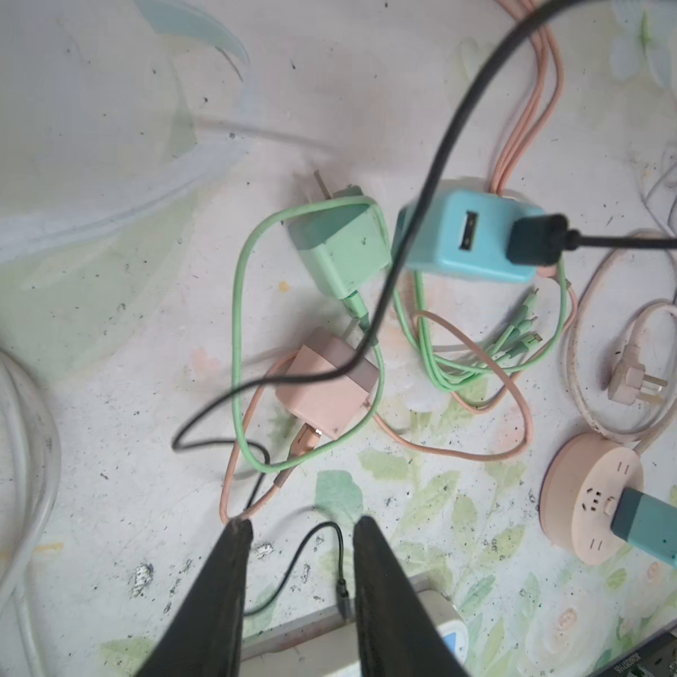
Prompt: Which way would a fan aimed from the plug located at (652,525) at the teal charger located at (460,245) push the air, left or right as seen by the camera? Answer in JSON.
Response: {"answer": "left"}

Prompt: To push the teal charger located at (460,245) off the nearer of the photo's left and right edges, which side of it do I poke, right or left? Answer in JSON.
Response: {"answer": "left"}

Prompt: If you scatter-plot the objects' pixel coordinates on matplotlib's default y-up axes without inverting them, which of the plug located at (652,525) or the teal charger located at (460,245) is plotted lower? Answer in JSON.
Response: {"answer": "the teal charger"}

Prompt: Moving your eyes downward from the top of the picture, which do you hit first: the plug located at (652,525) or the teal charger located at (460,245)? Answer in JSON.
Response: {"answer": "the teal charger"}

